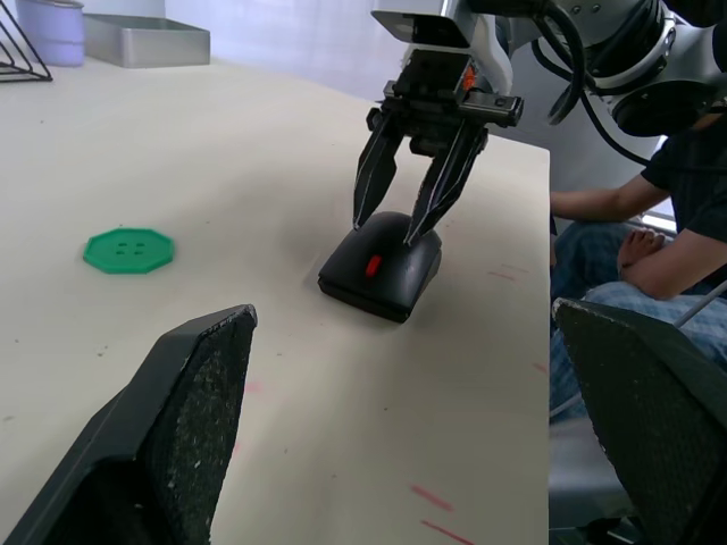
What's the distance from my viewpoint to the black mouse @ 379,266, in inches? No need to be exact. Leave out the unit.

10

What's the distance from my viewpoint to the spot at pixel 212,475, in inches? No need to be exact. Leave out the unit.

3

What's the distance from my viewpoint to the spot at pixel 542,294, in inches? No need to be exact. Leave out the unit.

12

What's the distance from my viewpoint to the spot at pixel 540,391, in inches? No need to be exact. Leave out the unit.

9

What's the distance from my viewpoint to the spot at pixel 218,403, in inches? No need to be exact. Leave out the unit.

3

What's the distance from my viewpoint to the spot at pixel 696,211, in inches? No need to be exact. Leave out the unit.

33

